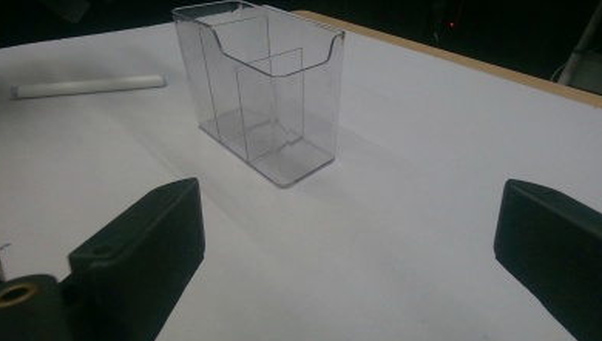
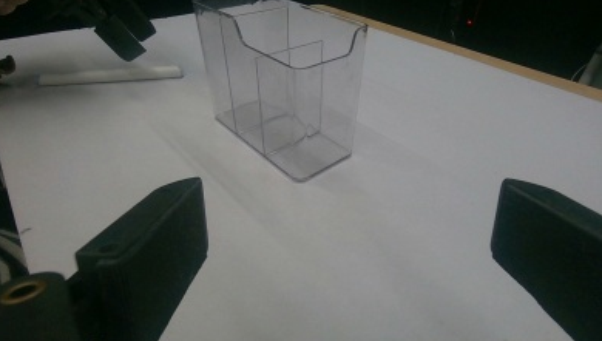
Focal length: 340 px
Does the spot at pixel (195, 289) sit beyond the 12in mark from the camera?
nope
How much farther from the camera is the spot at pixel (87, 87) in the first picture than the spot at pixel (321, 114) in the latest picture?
5.6in
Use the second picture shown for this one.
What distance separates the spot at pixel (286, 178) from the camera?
9.8in
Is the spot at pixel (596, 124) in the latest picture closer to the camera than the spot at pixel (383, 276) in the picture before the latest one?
nope
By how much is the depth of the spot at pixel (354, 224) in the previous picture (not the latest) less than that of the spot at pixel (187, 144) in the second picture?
2.4in
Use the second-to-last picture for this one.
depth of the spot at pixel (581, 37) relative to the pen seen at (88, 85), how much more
38.0in
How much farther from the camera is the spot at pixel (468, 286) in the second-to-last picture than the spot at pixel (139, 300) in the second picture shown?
4.8in
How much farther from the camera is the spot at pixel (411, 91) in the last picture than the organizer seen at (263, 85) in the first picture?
6.6in
